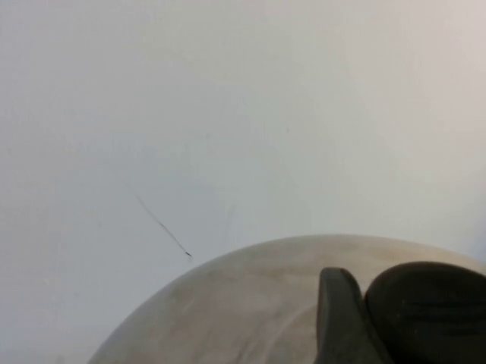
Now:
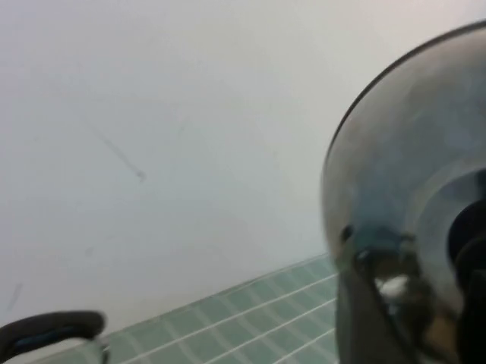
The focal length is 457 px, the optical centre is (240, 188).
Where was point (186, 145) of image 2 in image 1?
[239, 228]
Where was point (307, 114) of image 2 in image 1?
[359, 196]
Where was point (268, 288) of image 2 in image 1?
out of view
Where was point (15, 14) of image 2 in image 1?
[93, 122]
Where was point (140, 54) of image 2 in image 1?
[198, 150]
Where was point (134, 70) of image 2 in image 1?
[192, 163]
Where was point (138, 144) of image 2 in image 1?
[195, 228]
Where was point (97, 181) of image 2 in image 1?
[157, 262]
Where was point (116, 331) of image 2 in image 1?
out of view
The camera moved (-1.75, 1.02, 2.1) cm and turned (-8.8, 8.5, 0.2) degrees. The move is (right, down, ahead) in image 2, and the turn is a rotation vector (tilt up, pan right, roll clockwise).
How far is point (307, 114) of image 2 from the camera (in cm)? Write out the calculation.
Match in image 1: (359, 196)
Lens distortion: small
Without the rotation = (359, 196) rotated by (8.8, -8.5, -0.2) degrees = (289, 126)
Disparity in x = 289 - 307 = -18 px
Pixels from centre = 289 - 240 = 49 px
Depth = (focal length * move right - pixels from centre * move ahead) / disparity = (457 * (-1.75) - 49 * 2.1) / (-18) = (-799.75 - 102.9) / (-18) = -902.65 / (-18) = 50.1 cm
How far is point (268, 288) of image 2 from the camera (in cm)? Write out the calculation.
Match in image 1: out of view, so can't triangulate
Depth: about 68.7 cm
